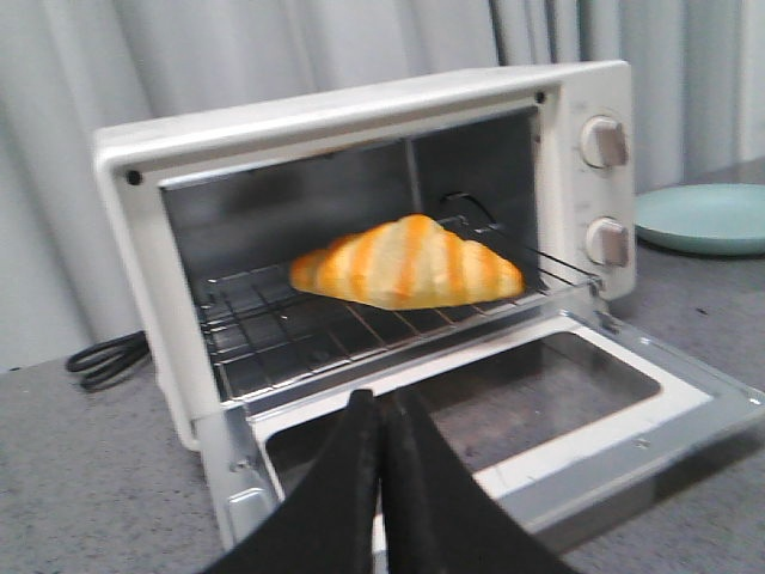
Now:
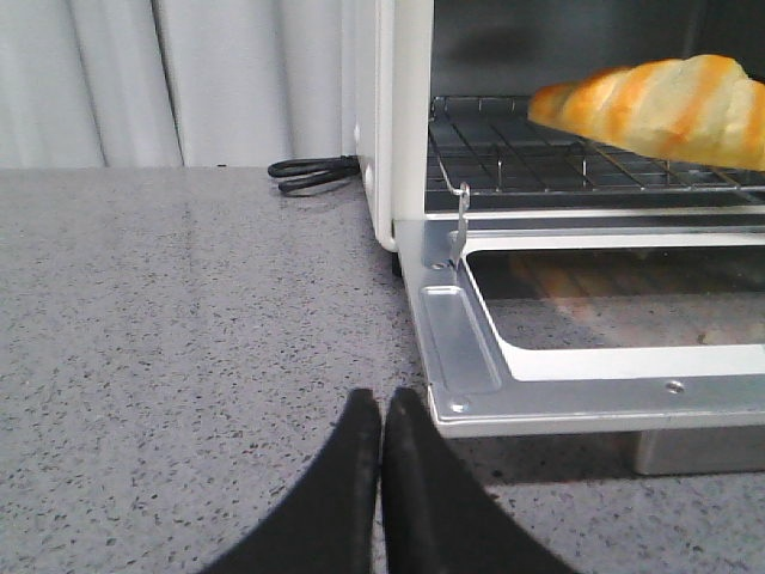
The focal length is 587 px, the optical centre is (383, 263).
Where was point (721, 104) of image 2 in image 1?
[425, 263]
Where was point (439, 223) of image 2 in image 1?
[236, 411]
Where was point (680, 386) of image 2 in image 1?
hidden
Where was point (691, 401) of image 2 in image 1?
hidden
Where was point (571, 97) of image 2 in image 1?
[319, 268]
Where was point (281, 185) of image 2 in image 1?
[83, 383]
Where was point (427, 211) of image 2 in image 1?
[222, 400]
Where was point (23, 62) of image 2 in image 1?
out of view
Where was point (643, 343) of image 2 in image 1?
hidden
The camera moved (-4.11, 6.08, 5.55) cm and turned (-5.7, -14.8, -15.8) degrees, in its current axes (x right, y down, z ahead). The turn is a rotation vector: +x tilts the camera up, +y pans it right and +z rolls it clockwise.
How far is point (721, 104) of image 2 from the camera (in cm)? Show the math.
Match in image 1: (425, 263)
Lens distortion: small
With the camera's turn undone = (425, 263) rotated by (5.7, 14.8, 15.8) degrees = (589, 237)
Disparity in y = 237 - 104 = 133 px
Pixels from centre = 237 - 263 = -26 px
Depth = (focal length * move down - pixels from centre * move ahead) / disparity = (587 * 6.08 - (-26) * 5.55) / 133 = (3568.96 - (-144.3)) / 133 = 3713.26 / 133 = 27.9 cm
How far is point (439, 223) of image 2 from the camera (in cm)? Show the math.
Match in image 1: (236, 411)
Lens distortion: small
With the camera's turn undone = (236, 411) rotated by (5.7, 14.8, 15.8) degrees = (365, 324)
Disparity in y = 324 - 223 = 101 px
Pixels from centre = 324 - 263 = 61 px
Depth = (focal length * move down - pixels from centre * move ahead) / disparity = (587 * 6.08 - 61 * 5.55) / 101 = (3568.96 - 338.55) / 101 = 3230.41 / 101 = 32.0 cm
